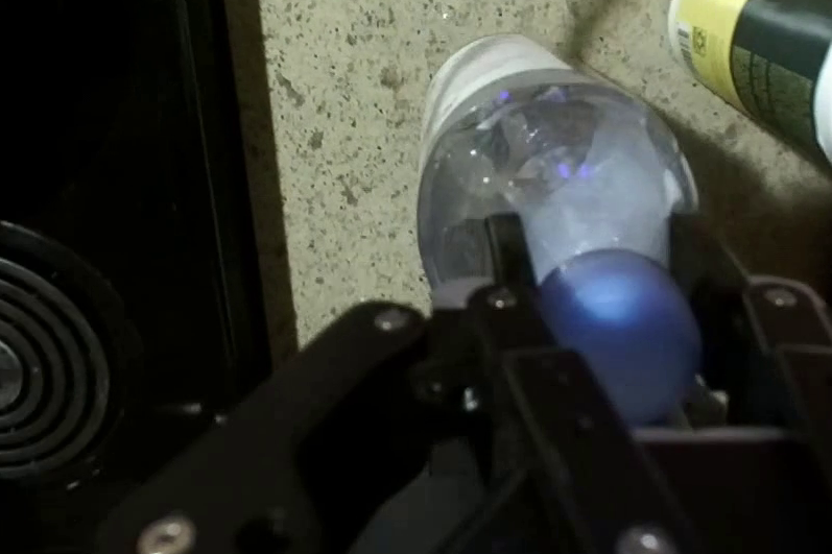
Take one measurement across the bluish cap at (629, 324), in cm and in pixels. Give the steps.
Real span ≈ 3.3 cm
Endpoints: (573, 259), (688, 394)
Span in pixels = √((688 - 573)² + (394 - 259)²) = 177 px
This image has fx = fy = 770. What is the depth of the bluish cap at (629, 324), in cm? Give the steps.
Depth = focal length · real span / span in pixels = 770 · 3.3 / 177 = 14.4 cm
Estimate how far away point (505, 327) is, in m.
0.12
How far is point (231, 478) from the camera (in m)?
0.09
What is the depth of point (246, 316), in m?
0.44
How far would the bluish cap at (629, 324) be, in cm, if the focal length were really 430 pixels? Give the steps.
Depth = focal length · real span / span in pixels = 430 · 3.3 / 177 = 8.0 cm
